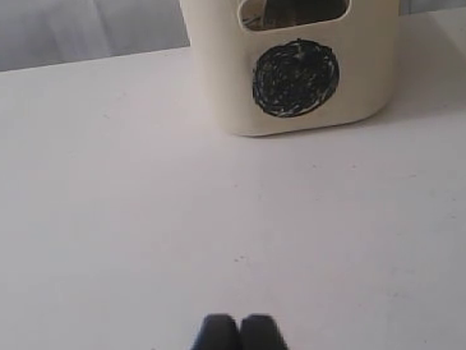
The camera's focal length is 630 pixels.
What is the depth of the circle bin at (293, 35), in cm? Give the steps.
True size ≈ 15.8 cm
Edge pixels: (187, 25), (397, 25)
Size in pixels = 397 - 187 = 210 px
Depth = focal length * true size / size in pixels = 630 * 15.8 / 210 = 47.4 cm
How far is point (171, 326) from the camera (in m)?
0.353
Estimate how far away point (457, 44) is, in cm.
61.1
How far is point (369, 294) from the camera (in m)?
0.353
